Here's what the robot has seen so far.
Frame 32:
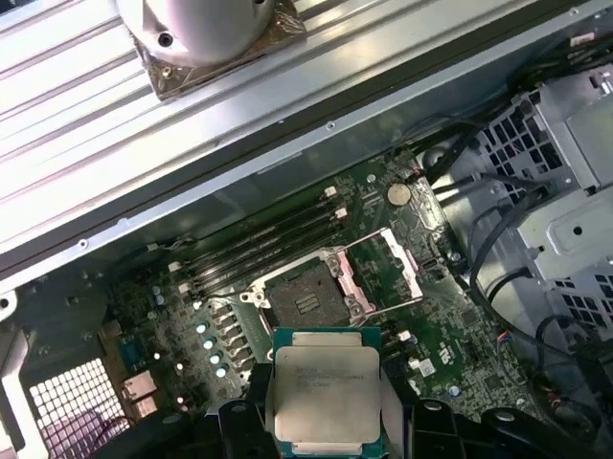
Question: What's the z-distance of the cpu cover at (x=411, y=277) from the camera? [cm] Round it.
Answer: 28 centimeters

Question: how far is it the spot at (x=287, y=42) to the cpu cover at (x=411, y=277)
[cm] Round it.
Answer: 26 centimeters

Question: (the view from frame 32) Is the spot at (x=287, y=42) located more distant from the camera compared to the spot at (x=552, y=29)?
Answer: yep

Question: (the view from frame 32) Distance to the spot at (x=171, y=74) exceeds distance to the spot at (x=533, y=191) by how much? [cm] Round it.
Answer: 9 centimeters

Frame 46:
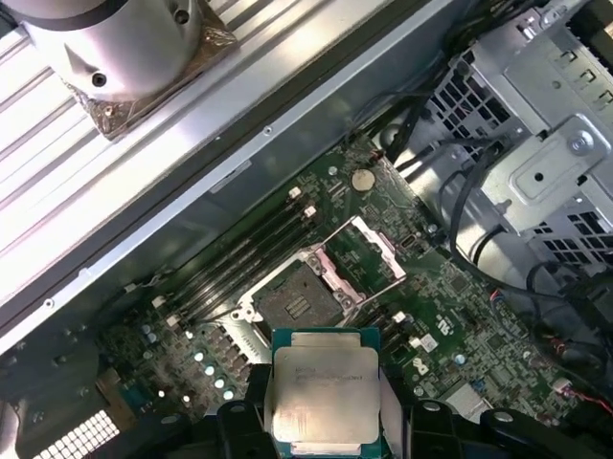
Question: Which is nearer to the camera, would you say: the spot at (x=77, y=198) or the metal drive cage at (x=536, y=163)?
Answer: the metal drive cage at (x=536, y=163)

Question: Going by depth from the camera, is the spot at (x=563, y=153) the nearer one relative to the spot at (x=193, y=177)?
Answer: nope

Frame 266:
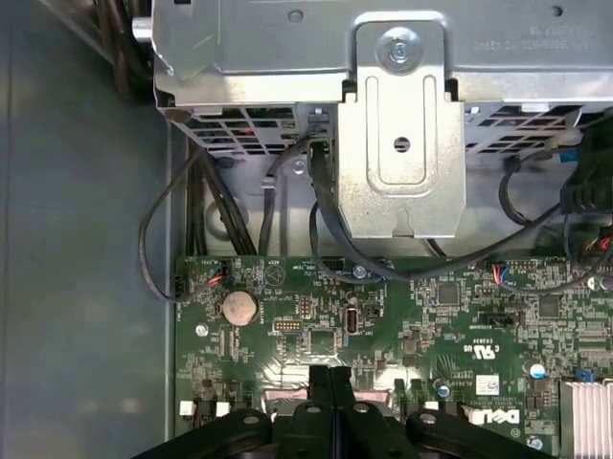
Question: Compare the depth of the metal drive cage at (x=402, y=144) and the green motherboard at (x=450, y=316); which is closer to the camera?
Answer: the metal drive cage

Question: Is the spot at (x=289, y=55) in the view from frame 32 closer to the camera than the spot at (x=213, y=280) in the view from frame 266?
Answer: nope

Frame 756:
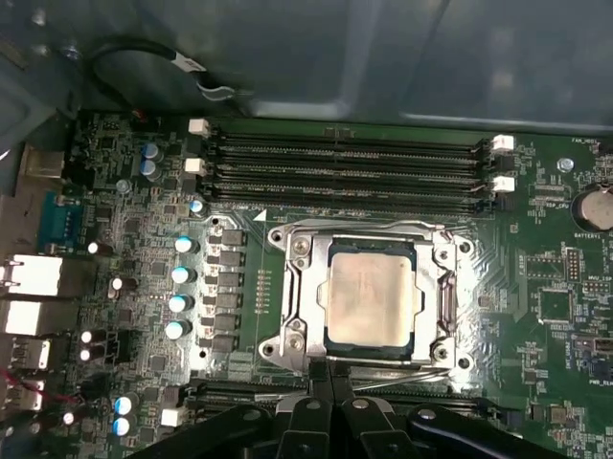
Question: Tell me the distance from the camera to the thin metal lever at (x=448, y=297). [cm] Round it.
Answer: 18 centimeters

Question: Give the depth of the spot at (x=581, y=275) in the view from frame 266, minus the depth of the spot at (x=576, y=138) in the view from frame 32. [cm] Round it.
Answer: -4 centimeters

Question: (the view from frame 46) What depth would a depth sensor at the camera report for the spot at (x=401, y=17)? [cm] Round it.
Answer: 19 centimeters

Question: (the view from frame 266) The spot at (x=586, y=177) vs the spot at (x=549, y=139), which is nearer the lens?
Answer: the spot at (x=586, y=177)

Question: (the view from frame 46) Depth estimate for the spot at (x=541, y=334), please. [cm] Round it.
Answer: 32 centimeters

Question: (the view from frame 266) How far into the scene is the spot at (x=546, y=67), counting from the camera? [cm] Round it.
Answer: 14 centimeters

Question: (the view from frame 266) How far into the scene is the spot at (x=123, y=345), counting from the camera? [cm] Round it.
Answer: 17 centimeters

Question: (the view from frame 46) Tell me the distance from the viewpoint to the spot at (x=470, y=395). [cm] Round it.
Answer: 32 centimeters

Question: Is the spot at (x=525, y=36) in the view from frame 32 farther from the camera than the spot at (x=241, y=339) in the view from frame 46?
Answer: nope

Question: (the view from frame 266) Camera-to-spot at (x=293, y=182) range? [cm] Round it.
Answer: 24 centimeters

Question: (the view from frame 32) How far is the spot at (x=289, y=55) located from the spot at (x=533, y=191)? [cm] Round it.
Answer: 25 centimeters

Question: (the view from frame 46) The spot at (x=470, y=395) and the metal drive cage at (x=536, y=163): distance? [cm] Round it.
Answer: 19 centimeters

